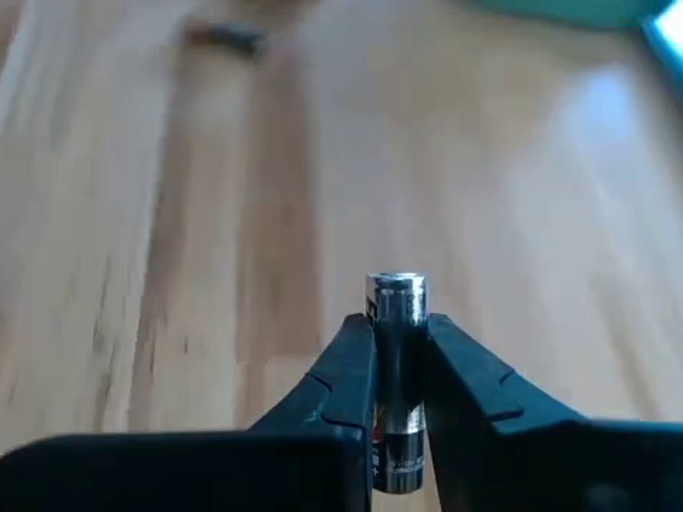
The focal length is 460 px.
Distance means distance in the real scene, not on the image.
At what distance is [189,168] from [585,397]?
25.3 centimetres

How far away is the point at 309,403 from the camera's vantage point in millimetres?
66

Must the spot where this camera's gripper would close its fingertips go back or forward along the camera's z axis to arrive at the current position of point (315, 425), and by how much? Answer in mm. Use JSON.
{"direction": "back", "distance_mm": 50}

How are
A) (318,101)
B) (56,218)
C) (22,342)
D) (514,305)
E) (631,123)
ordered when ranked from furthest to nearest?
(631,123) > (318,101) > (514,305) > (56,218) > (22,342)

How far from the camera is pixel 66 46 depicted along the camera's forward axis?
27.3 cm

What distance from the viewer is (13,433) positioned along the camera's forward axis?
18.7cm

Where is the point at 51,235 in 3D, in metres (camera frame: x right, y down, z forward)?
(-0.140, -0.010, 0.224)

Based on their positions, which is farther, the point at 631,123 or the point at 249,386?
the point at 631,123

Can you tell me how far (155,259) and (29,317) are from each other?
5.8cm

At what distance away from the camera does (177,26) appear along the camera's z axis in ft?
0.981

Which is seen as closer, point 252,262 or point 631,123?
point 252,262

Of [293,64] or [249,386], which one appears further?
[293,64]

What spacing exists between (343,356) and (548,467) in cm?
4.3

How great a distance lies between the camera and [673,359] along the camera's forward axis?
0.275 m

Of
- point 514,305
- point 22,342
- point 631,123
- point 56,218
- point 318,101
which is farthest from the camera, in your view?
point 631,123

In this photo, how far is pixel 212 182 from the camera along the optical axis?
0.256 metres

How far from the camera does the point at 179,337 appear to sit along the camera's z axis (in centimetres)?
21.7

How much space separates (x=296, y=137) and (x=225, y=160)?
46mm

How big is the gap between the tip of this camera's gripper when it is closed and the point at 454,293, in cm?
16.0

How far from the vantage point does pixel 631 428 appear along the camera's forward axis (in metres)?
0.035

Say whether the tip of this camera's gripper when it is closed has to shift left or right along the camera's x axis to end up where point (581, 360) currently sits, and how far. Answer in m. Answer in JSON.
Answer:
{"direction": "right", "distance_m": 0.124}

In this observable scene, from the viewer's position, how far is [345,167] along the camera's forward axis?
0.281 m

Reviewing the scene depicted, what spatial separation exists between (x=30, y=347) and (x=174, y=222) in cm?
8.5

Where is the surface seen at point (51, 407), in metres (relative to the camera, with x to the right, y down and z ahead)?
(-0.121, 0.063, 0.193)

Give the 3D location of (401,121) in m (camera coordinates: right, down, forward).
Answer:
(0.041, -0.090, 0.308)

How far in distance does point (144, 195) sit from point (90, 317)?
6.9 cm

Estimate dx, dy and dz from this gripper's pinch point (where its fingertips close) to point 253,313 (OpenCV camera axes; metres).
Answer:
(-0.056, 0.010, 0.121)
